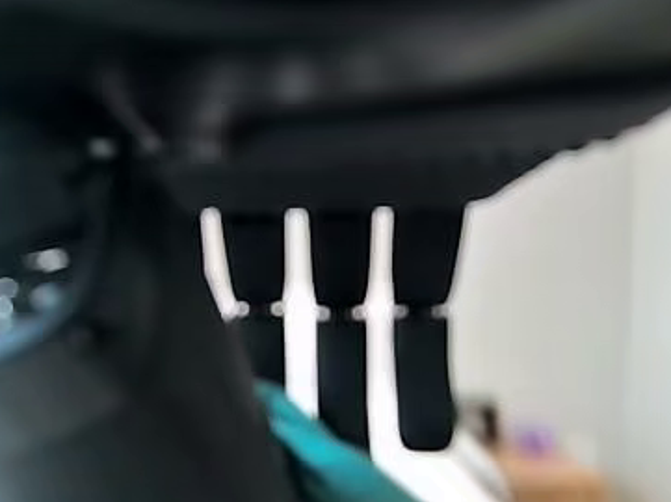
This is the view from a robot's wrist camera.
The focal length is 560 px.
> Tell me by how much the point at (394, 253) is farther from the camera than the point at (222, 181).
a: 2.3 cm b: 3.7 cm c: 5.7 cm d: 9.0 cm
c
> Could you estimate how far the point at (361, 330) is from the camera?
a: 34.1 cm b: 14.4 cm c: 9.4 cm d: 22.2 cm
b
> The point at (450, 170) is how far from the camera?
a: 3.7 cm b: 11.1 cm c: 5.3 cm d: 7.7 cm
d
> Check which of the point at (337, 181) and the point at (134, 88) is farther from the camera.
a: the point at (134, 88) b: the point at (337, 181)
b
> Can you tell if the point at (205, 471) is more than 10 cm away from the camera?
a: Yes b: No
b
